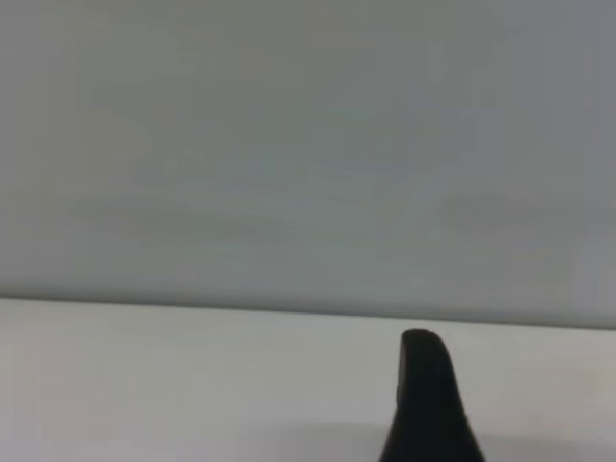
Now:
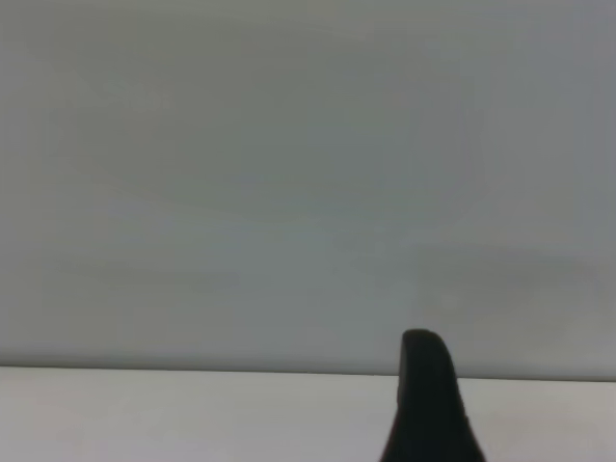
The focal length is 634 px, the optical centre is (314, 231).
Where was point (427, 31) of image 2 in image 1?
out of view
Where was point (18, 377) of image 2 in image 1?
[51, 307]
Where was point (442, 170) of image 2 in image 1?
[518, 86]
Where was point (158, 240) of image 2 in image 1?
[197, 164]
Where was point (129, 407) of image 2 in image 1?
[167, 342]
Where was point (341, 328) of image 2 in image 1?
[393, 265]
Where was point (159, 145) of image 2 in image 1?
[198, 54]
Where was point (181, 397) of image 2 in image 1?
[221, 333]
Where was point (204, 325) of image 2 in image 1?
[245, 258]
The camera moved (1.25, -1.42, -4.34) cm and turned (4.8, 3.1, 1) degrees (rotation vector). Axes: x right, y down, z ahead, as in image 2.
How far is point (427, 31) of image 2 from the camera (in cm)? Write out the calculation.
In image 1: out of view, so can't triangulate
Depth ≈ 39.1 cm
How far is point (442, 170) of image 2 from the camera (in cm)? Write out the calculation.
In image 1: (518, 86)
Lens distortion: small
Corrected for the turn = (518, 86) rotated by (-4.8, -3.1, -1) degrees = (476, 140)
Parallax in x = 476 − 442 = 34 px
Pixels from centre = 476 − 314 = 162 px
Depth = (focal length × move right − pixels from centre × move ahead) ÷ parallax = (634 × 1.25 − 162 × (-4.34)) ÷ 34 = (792.5 − (-703.08)) ÷ 34 = 1495.58 ÷ 34 = 44.0 cm
